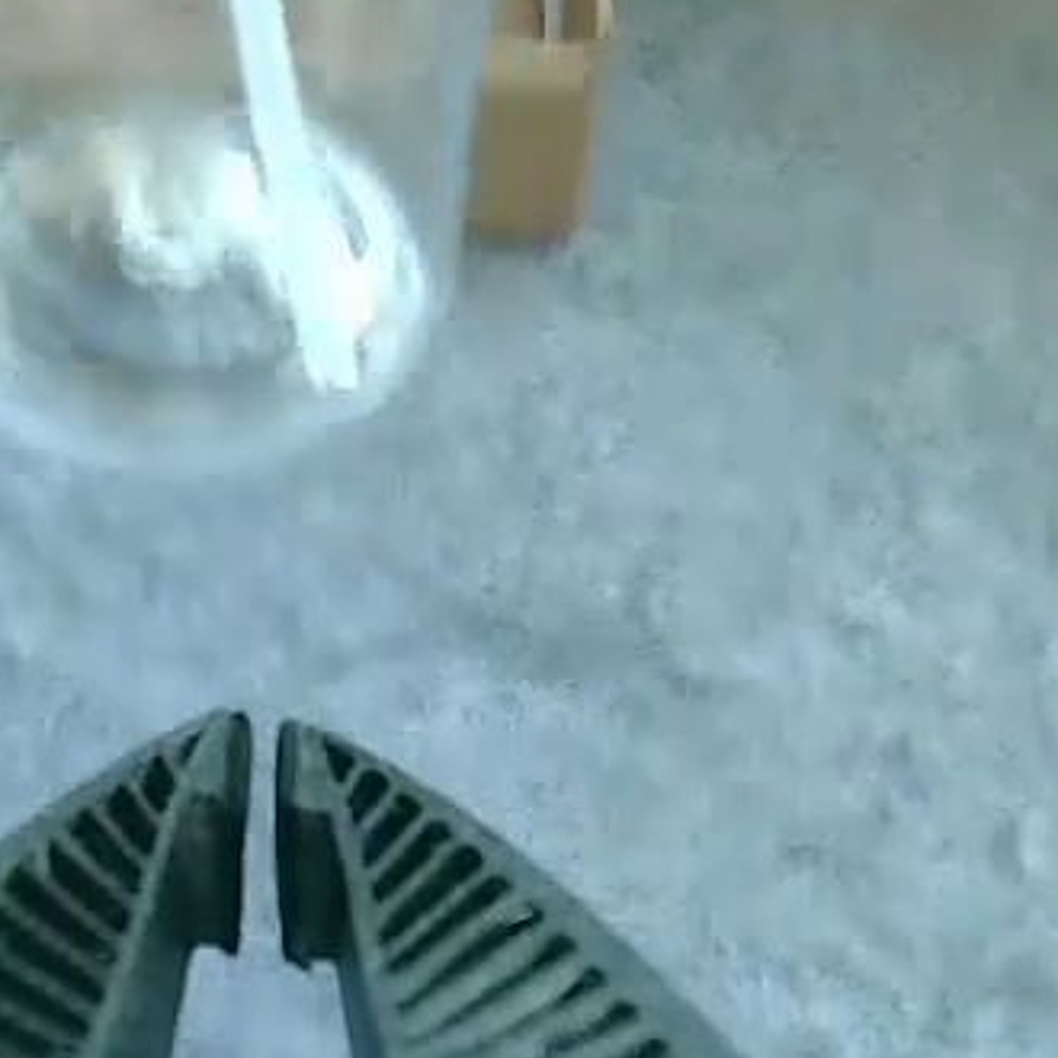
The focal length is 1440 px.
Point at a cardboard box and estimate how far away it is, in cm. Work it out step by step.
Pixel: (537, 104)
Opposite edges: (486, 65), (594, 82)
Apparent size = √((594 − 486)² + (82 − 65)²) = 109 px
Physical size ≈ 2.1 cm
Distance from the camera = focal length × physical size / apparent size = 1440 × 2.1 / 109 = 27.7 cm
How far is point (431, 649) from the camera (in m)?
0.238
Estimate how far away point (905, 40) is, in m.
0.359
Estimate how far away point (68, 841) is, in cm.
10.7
